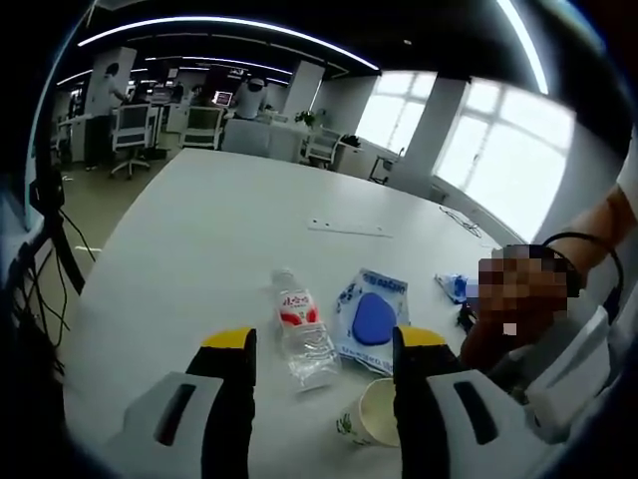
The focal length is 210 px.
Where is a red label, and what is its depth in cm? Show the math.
Position in the image: (298, 310)
Endpoints: (279, 311), (315, 305)
Size in the image = sqrt((315 - 279)^2 + (311 - 305)^2) = 36 px
Physical size ≈ 4.3 cm
Depth = focal length * physical size / size in the image = 210 * 4.3 / 36 = 25.1 cm
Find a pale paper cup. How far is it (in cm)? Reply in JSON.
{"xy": [371, 411], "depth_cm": 15.2}
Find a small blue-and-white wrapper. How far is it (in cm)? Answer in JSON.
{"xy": [452, 287], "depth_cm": 46.5}
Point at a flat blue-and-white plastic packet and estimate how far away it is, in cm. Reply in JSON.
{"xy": [371, 317], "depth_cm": 31.4}
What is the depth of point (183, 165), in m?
0.58
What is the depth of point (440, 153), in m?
2.46
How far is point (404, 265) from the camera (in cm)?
51.0
